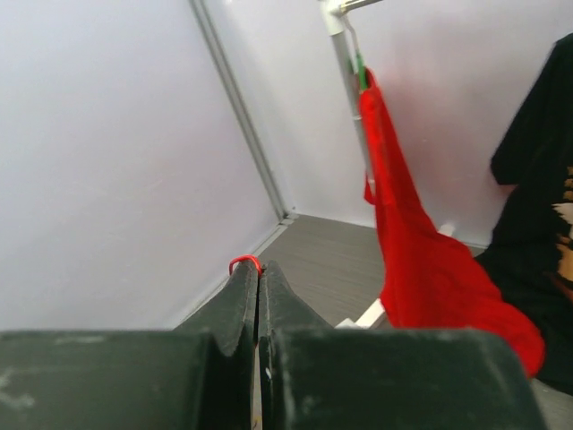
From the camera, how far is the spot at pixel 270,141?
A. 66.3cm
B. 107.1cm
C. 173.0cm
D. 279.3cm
B
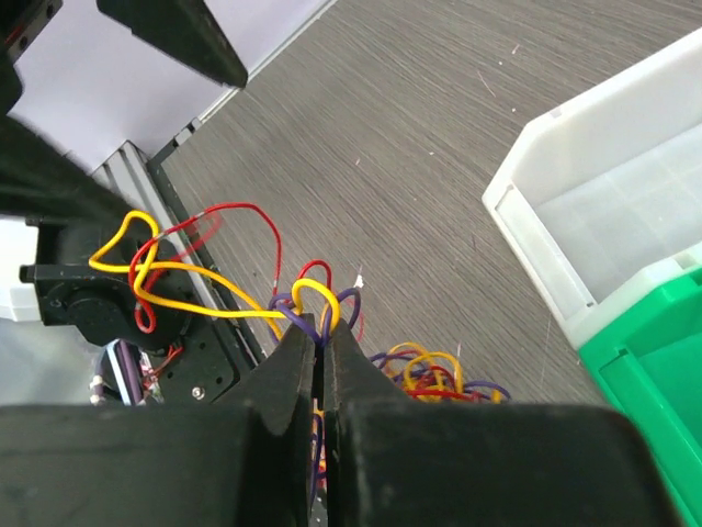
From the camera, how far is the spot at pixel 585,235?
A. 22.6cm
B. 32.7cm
B
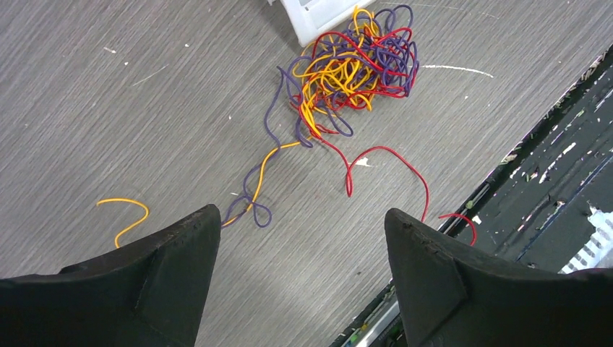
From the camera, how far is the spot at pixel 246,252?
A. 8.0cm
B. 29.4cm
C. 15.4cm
B
